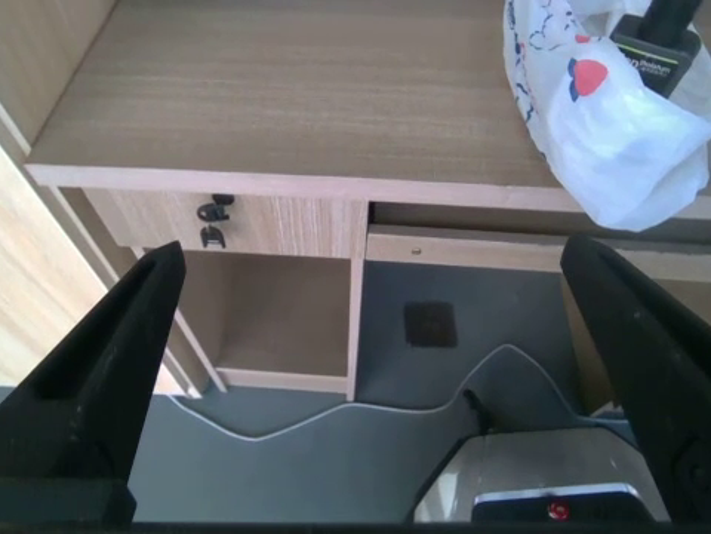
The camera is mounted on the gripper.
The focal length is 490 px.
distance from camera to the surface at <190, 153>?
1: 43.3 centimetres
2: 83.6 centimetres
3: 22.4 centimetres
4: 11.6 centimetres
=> 1
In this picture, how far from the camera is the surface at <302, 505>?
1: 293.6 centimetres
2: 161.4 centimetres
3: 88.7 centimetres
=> 3
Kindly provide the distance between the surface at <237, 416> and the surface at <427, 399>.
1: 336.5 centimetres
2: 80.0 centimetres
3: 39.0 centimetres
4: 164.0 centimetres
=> 3
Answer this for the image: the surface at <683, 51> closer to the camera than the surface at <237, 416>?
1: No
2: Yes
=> 2
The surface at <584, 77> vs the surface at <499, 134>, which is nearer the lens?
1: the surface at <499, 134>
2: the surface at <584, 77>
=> 2
